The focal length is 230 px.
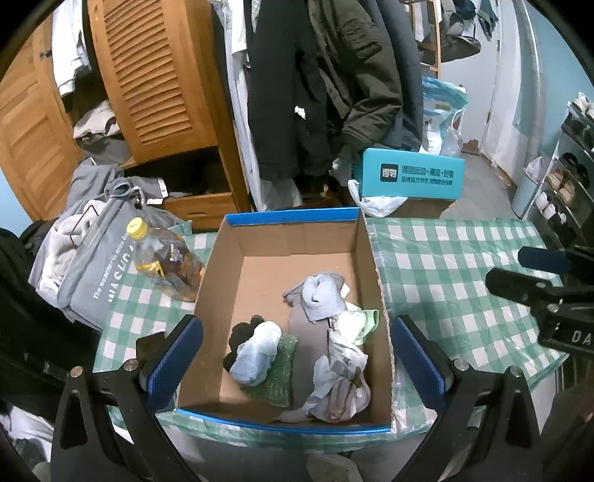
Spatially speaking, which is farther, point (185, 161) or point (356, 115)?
point (185, 161)

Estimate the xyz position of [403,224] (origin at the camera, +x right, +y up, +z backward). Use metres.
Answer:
(0.227, 0.053, -0.441)

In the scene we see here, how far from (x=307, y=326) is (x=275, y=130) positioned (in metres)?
0.493

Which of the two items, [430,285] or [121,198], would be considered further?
[121,198]

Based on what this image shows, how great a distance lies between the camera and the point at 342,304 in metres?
0.266

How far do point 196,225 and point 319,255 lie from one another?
0.724m

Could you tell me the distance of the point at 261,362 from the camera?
0.256m

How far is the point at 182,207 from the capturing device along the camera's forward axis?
880mm

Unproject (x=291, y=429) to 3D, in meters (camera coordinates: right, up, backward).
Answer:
(-0.003, -0.167, -0.164)

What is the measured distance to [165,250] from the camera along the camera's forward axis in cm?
29.5

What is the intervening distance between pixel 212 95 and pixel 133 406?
0.769 metres

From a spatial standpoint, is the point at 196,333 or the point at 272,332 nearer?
the point at 196,333

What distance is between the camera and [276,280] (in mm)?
405

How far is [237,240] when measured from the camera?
0.409 meters

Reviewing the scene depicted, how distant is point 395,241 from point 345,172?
346 mm

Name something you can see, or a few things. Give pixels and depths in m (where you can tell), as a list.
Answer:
- green checked tablecloth (446,267): 0.386 m
- rolled light-blue sock (256,356): 0.257 m
- teal carton (412,178): 0.553 m
- green glittery cloth (277,382): 0.264 m
- shoe rack (568,178)
- yellow-capped bottle (163,267): 0.295 m

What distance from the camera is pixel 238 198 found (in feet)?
2.810

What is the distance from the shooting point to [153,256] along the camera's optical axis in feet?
0.933
